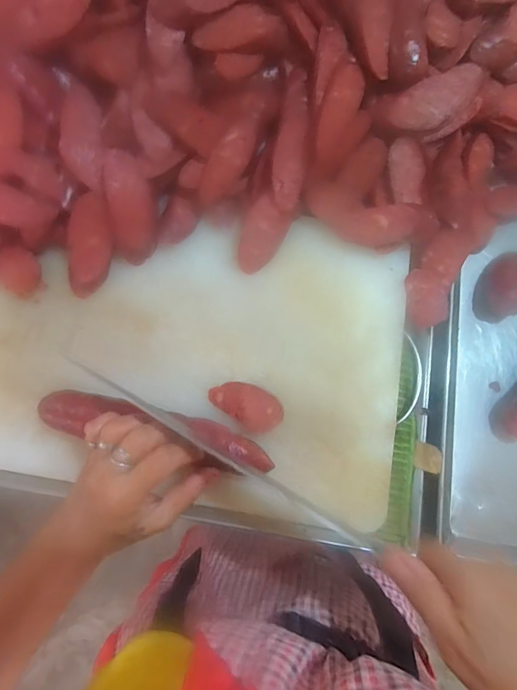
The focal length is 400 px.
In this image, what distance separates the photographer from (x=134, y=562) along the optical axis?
107.3 cm

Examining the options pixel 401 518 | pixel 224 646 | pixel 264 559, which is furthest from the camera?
pixel 264 559

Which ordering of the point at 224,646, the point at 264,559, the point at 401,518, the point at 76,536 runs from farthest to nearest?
the point at 264,559, the point at 401,518, the point at 76,536, the point at 224,646

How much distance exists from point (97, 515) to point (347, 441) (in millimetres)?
215

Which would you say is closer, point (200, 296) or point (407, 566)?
point (407, 566)

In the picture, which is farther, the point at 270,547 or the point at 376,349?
the point at 270,547

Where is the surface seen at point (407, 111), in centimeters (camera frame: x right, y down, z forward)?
(13.7, -21.5, 36.5)

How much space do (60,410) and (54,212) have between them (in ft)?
0.625

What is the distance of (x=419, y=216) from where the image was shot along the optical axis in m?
0.388

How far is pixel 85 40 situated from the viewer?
349 mm

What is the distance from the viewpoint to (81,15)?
0.340m

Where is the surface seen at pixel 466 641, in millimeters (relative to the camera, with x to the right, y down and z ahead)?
(115, 165, 220)

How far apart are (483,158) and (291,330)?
27.7 centimetres

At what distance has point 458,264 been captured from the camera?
1.289ft

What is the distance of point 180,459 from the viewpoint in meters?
0.285

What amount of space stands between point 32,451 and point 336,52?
0.448 m

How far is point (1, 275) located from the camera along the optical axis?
38.3 cm

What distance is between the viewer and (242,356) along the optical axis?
1.244ft

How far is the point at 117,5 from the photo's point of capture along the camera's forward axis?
0.345m

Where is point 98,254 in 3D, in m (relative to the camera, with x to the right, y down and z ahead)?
(-0.157, -0.088, 0.387)

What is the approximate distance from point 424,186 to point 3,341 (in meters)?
0.434

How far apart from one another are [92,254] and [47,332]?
8.6cm
